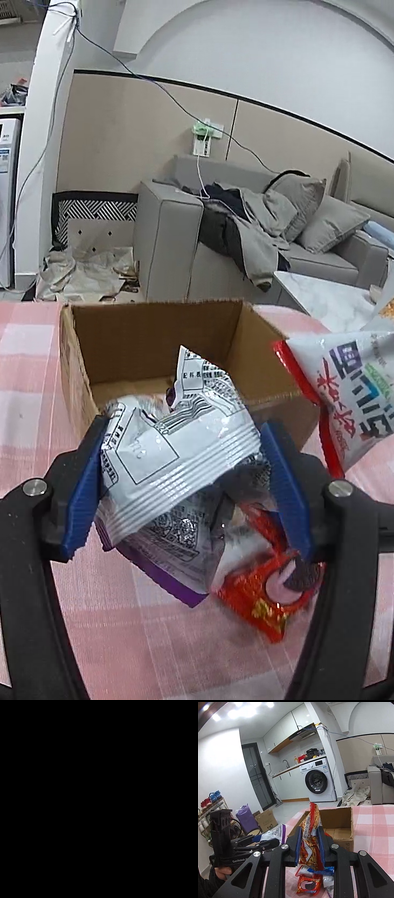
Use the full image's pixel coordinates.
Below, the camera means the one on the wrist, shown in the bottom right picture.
Do you think point (347, 760) or the red-and-orange stick-snack bag seen at (312, 822) is closer to the camera?
The red-and-orange stick-snack bag seen at (312, 822)
Which of point (249, 821) or point (260, 773) is the shorter distance from the camera?
Point (249, 821)
Find the depth of point (365, 789).
Approximately 1.69 m
Along the viewing direction, how far away is point (353, 751)?
Approximately 1.70 m
